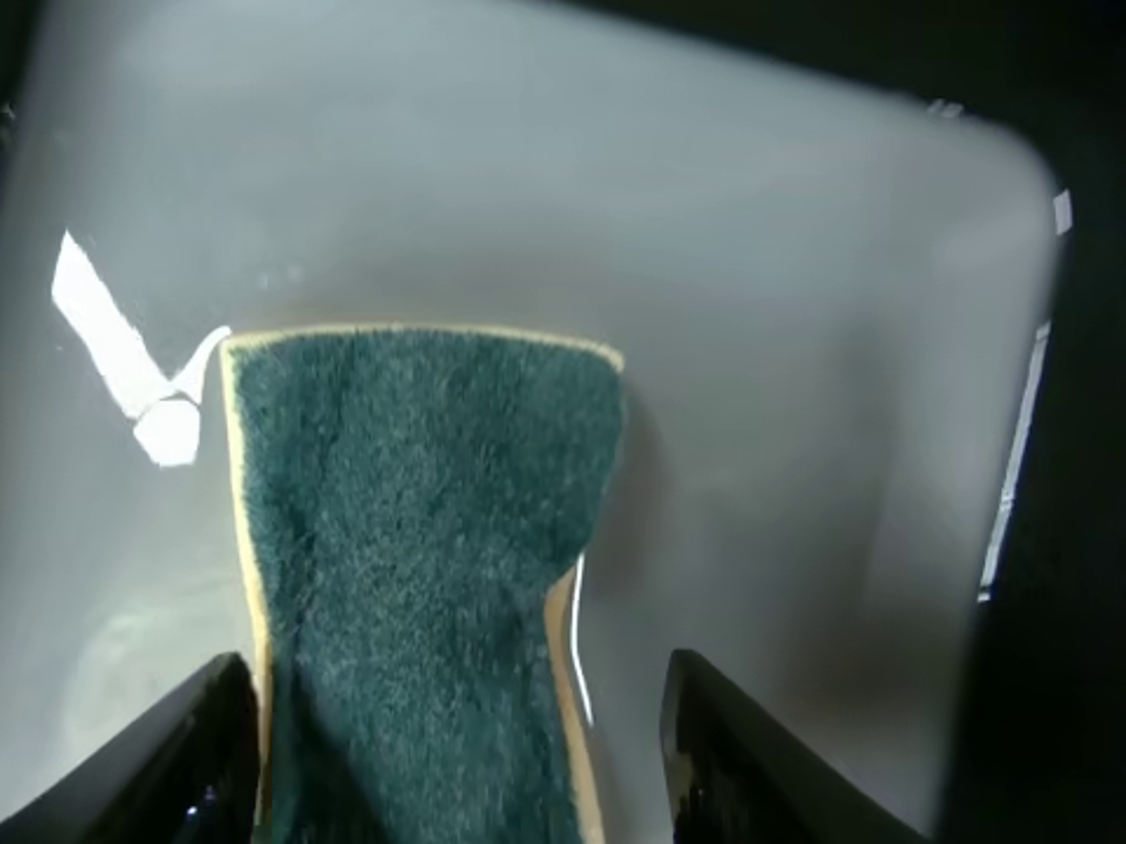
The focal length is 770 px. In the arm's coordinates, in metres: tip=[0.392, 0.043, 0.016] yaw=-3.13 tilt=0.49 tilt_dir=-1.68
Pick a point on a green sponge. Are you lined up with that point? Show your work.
Green sponge: pixel (411, 507)
Going straight down, the gripper lands at: (454, 693)
Gap right in the picture ≈ -0.006 m
Gap up in the picture ≈ 0.024 m
Picture right, in the arm's axes = (cos(yaw), sin(yaw)) = (cos(-3.13), sin(-3.13)) = (-1.000, -0.012)
Picture up, in the arm's axes = (-sin(yaw), cos(yaw)) = (0.012, -1.000)
Move = gap right × picture right + gap up × picture up = -0.006 × (-1.000, -0.012) + 0.024 × (0.012, -1.000) = (0.006, -0.024) m
New position = tip + move = (0.392, 0.043) + (0.006, -0.024) = (0.398, 0.019) m
Distance to move = √(0.006² + (-0.024)²) = 0.025 m
Lined up (within 0.02 m)? 0.025 ≥ 0.02, so no
